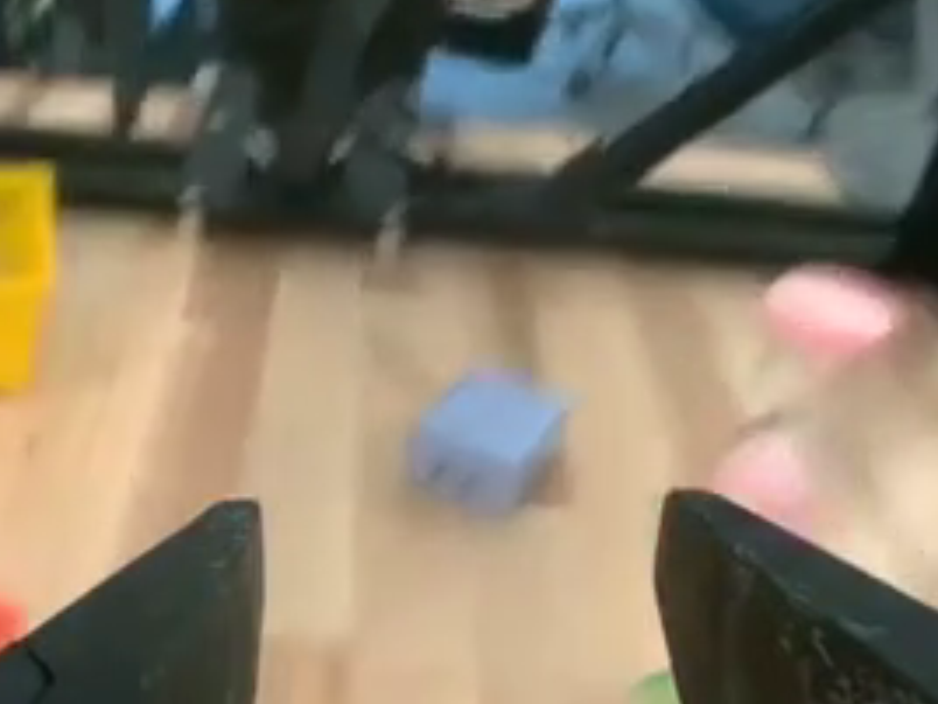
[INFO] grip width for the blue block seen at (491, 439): 2in
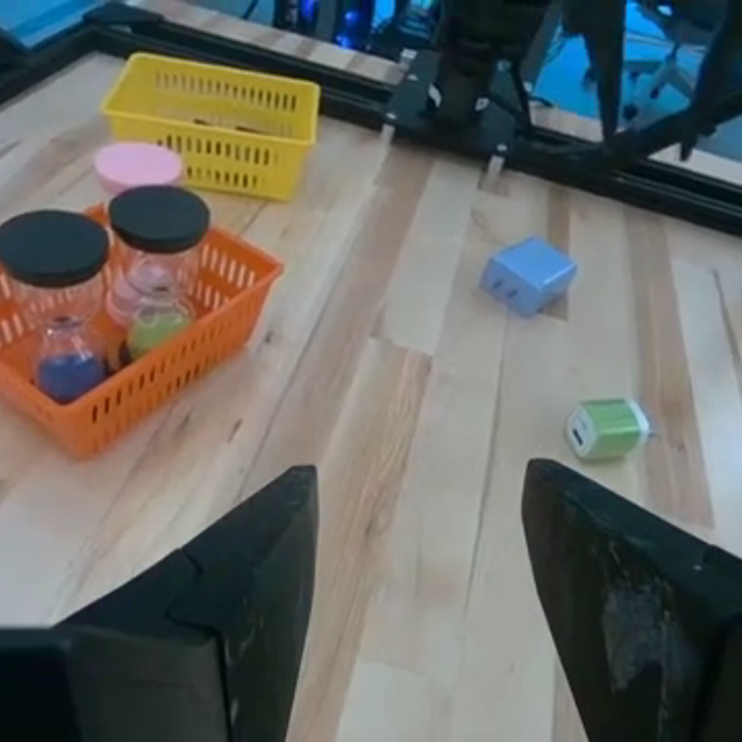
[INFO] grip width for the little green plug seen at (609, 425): 2in
